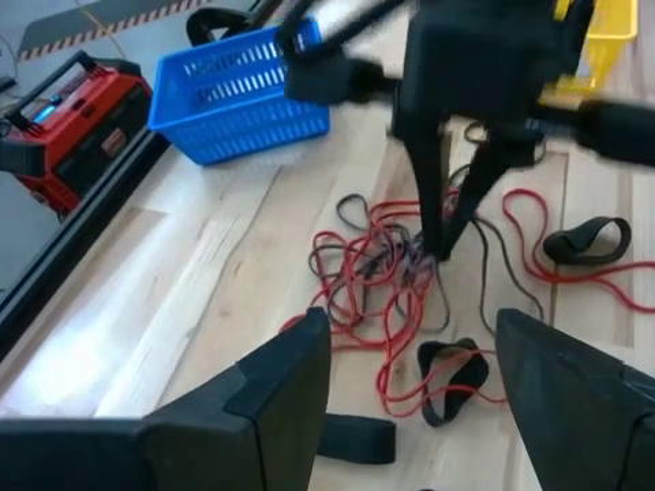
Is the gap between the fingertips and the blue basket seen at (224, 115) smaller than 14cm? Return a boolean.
false
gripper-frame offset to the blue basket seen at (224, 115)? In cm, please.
left by 13.1cm, up by 3.6cm, forward by 26.9cm
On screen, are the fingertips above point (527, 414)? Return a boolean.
true
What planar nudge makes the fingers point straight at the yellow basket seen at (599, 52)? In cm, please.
right by 16.2cm, up by 8.3cm
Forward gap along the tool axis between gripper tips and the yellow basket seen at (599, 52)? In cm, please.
approximately 27.4cm
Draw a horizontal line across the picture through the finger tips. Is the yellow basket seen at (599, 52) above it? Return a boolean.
true
